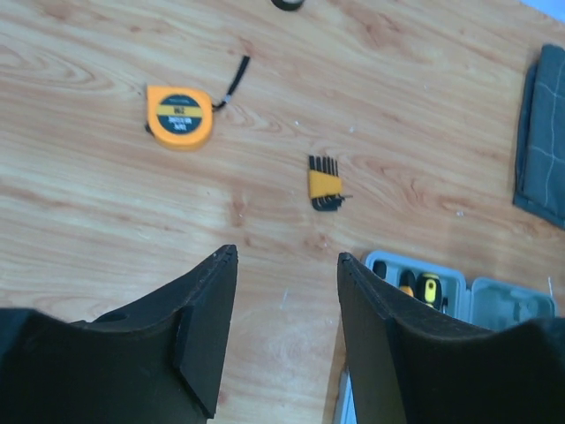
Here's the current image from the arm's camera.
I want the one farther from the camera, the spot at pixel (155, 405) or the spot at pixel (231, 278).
the spot at pixel (231, 278)

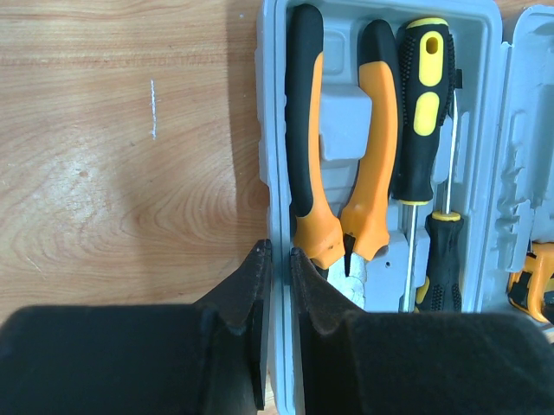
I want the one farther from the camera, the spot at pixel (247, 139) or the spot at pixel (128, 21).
the spot at pixel (247, 139)

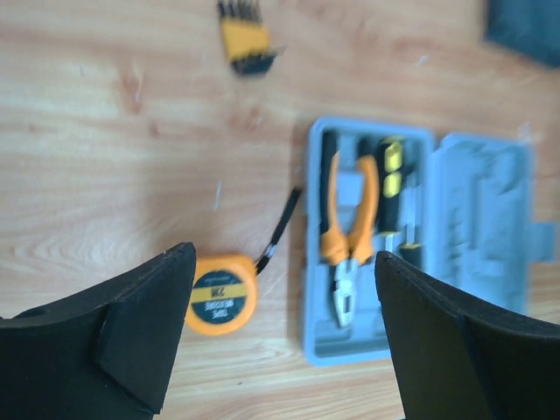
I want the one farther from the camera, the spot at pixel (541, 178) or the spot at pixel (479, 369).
the spot at pixel (541, 178)

